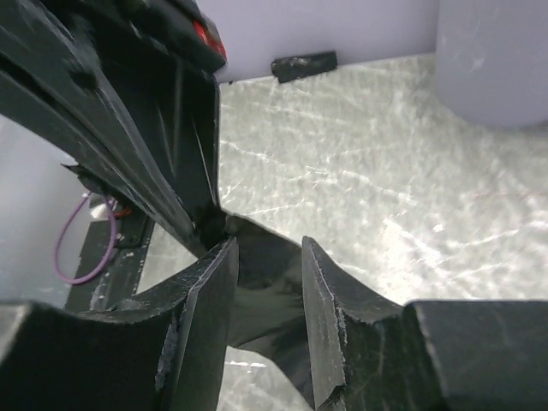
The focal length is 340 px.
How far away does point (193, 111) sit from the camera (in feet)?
0.494

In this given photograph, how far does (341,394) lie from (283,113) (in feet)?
1.873

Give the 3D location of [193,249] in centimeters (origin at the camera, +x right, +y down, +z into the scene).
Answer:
(-3.6, 1.9, 14.1)

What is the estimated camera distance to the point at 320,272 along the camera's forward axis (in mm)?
102

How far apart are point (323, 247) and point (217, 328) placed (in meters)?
0.368

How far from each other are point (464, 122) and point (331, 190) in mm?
226

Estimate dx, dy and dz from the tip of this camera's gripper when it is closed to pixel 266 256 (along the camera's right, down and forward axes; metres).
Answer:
(0.000, 0.004, -0.008)

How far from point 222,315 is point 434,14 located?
63.8cm

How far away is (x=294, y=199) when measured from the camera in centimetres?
51.4

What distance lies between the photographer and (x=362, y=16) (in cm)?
58.0

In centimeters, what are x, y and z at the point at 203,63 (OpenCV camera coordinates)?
(-3.4, -6.2, 14.8)

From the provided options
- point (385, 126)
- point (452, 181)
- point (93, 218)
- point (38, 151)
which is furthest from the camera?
point (38, 151)

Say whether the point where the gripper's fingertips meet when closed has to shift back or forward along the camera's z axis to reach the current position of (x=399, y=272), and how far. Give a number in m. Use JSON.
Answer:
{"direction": "forward", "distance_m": 0.277}

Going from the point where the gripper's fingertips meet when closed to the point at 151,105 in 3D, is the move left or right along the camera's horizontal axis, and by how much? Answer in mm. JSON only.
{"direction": "left", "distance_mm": 46}

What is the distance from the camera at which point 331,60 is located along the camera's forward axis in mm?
629

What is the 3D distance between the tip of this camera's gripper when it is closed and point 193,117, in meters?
0.066

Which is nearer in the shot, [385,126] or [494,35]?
[494,35]

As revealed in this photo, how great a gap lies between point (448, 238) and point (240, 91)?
0.460 meters

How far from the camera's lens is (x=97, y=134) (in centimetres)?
11.4

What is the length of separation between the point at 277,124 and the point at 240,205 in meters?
0.165

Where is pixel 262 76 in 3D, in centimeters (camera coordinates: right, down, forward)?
(-3.6, -25.4, 67.2)

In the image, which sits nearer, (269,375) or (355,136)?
(269,375)

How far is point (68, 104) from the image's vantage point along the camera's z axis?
0.108 m

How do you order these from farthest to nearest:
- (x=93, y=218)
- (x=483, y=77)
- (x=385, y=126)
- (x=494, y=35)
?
(x=93, y=218), (x=385, y=126), (x=483, y=77), (x=494, y=35)

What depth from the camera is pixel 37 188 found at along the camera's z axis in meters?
0.671

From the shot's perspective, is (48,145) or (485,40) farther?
(48,145)

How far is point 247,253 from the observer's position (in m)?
0.140
